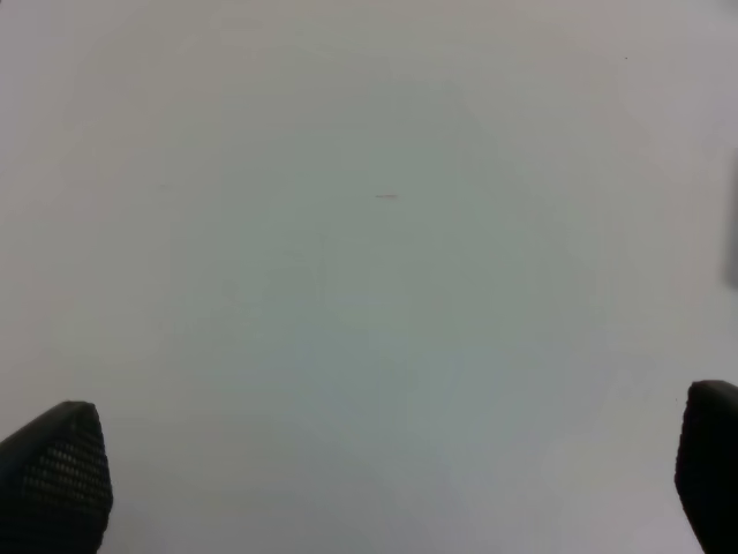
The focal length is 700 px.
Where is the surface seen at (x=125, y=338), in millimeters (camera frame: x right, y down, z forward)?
(-139, 34, 399)

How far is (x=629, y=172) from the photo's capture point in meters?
0.48

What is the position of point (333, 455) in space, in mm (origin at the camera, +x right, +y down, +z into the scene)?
(-20, 92, 368)

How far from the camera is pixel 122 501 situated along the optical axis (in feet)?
1.15

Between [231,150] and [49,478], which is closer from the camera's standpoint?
[49,478]

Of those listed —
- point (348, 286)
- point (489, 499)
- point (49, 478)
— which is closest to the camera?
point (49, 478)

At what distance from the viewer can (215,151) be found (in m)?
0.48

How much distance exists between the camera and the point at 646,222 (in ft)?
1.51

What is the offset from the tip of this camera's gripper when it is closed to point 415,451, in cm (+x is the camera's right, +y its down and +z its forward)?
(1.9, 6.3, 25.1)

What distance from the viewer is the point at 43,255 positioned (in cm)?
42.6

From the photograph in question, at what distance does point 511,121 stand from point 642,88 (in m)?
0.11

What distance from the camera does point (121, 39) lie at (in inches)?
20.77

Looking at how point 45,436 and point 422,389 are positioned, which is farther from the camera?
point 422,389

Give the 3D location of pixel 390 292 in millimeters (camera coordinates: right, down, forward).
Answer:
(11, 9, 424)

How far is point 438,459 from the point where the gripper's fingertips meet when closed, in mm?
260

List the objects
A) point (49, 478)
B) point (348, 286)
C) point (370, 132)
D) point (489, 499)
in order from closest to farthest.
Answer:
1. point (49, 478)
2. point (489, 499)
3. point (348, 286)
4. point (370, 132)

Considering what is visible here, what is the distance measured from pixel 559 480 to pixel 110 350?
253mm

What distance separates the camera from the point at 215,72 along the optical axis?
20.32 inches

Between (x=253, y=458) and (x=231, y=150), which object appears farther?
(x=231, y=150)

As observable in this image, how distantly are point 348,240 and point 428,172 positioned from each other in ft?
0.26

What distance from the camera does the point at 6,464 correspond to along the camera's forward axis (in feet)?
0.31

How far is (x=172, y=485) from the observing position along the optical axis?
0.36 metres

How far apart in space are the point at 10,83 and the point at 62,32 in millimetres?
59

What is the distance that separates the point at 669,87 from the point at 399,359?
31.1cm

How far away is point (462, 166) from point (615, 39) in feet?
0.62

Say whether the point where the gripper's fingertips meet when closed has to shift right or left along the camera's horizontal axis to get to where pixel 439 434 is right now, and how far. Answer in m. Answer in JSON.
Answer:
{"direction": "right", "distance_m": 0.032}

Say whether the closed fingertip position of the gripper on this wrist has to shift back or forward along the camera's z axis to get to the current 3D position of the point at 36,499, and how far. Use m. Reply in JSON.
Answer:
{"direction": "back", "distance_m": 0.022}
